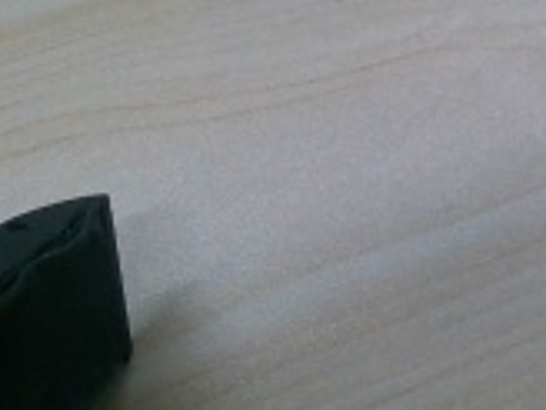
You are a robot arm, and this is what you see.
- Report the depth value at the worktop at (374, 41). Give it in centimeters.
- ~11.7 cm
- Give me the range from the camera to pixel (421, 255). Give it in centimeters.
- ~10.0 cm
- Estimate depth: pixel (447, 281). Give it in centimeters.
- ~9.8 cm
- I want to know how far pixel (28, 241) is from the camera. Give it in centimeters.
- ~7.8 cm
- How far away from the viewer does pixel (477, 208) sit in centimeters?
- ~10.2 cm
